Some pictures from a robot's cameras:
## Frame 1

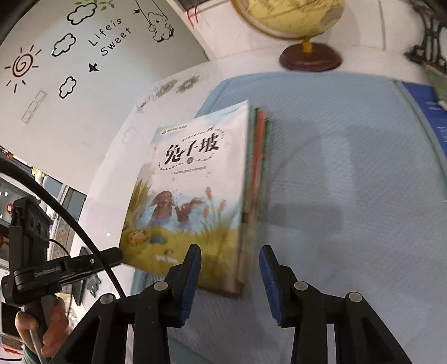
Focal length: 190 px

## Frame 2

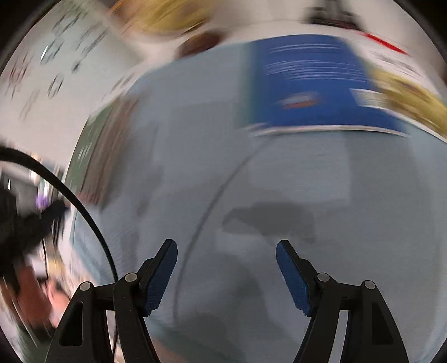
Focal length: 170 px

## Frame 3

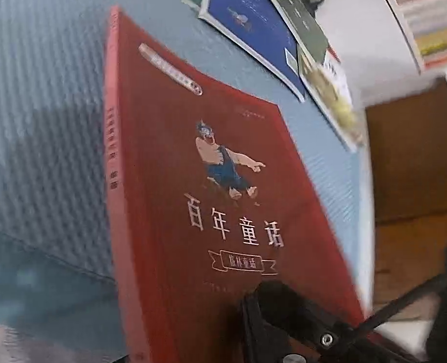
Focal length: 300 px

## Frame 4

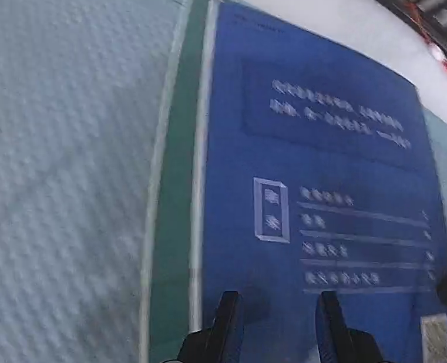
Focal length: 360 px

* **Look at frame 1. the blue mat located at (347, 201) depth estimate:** 16cm
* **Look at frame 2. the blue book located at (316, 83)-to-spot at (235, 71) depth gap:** 6cm
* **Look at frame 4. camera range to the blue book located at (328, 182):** 17cm
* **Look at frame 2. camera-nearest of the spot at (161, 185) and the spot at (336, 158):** The spot at (336, 158)
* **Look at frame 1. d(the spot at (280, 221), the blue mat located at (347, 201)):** 7cm
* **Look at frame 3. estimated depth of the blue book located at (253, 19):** 29cm
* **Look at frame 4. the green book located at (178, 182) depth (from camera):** 15cm
